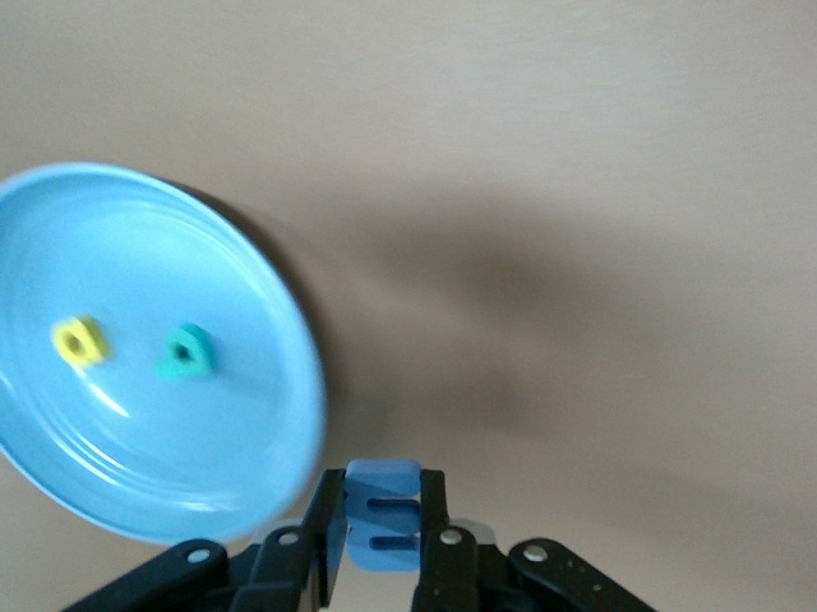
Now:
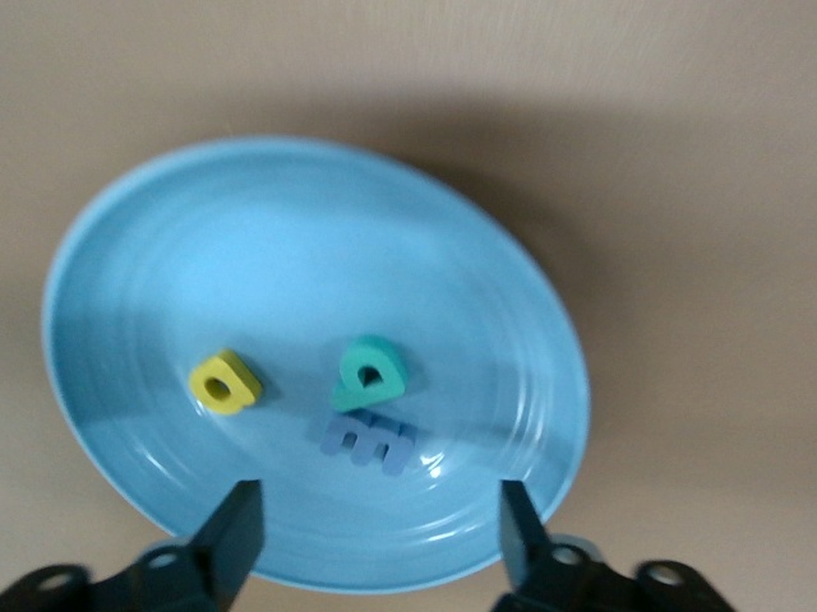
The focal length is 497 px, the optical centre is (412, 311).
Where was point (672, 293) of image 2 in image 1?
[408, 337]
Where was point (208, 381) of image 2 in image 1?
[68, 337]
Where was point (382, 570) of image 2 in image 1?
[173, 524]
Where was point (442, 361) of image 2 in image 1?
[239, 355]
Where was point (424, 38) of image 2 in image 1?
[249, 128]
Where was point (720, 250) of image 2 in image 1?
[440, 311]
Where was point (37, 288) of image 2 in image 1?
out of view
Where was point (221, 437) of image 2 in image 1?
[72, 386]
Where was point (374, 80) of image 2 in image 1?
[215, 147]
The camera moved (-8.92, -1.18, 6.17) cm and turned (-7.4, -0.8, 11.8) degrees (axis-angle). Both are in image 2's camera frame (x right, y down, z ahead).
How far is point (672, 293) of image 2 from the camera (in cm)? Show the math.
Same point in image 1: (408, 337)
Lens distortion: small
Without the rotation = (408, 337) rotated by (7.4, 0.8, -11.8) degrees = (414, 273)
Disparity in x = 414 - 672 = -258 px
Pixels from centre = 414 - 412 = 2 px
Depth = (focal length × move right - pixels from centre × move ahead) / disparity = (497 × (-8.92) - 2 × 6.17) / (-258) = (-4433.24 - 12.34) / (-258) = -4445.58 / (-258) = 17.2 cm
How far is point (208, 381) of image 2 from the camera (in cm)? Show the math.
Same point in image 1: (68, 337)
Lens distortion: small
Without the rotation = (68, 337) rotated by (7.4, 0.8, -11.8) degrees = (86, 341)
Disparity in x = 86 - 208 = -122 px
Pixels from centre = 86 - 412 = -326 px
Depth = (focal length × move right - pixels from centre × move ahead) / disparity = (497 × (-8.92) - (-326) × 6.17) / (-122) = (-4433.24 - (-2011.42)) / (-122) = -2421.82 / (-122) = 19.9 cm
